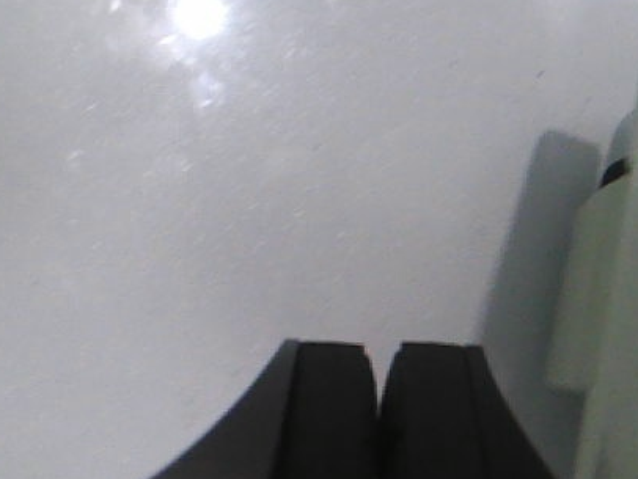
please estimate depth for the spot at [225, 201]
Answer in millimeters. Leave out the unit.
306

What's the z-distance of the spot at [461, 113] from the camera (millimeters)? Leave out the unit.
344

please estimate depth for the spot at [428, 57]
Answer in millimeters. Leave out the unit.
346

